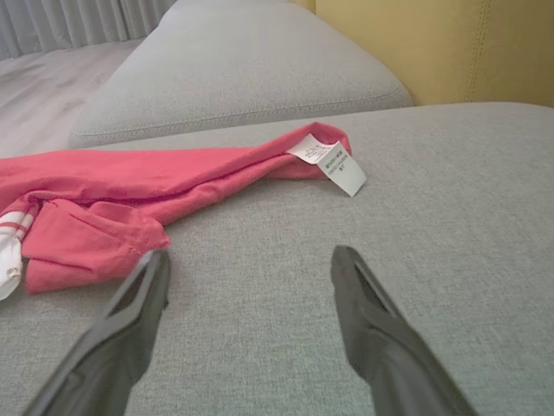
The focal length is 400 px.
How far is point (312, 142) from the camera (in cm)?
29.6
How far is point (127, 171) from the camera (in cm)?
30.0
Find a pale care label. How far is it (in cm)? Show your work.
Pixel: (329, 156)
Edge pixels: (302, 139), (364, 182)
Span in the image = √((364 − 302)² + (182 − 139)²) = 75 px
Physical span ≈ 5.5 cm
Distance = focal length × physical span / span in the image = 400 × 5.5 / 75 = 29.3 cm
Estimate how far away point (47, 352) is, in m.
0.194
